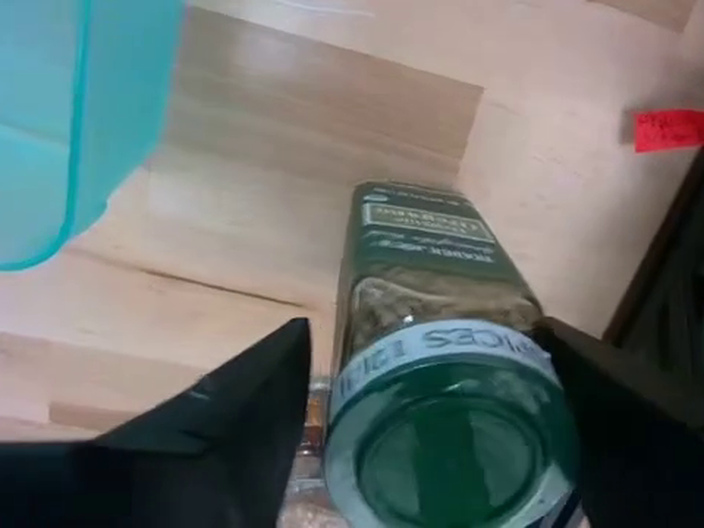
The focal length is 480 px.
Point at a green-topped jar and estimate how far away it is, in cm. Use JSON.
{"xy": [451, 445], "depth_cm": 7.9}
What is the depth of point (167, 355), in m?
0.202
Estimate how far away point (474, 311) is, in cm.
9.2
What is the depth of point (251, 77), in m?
0.155
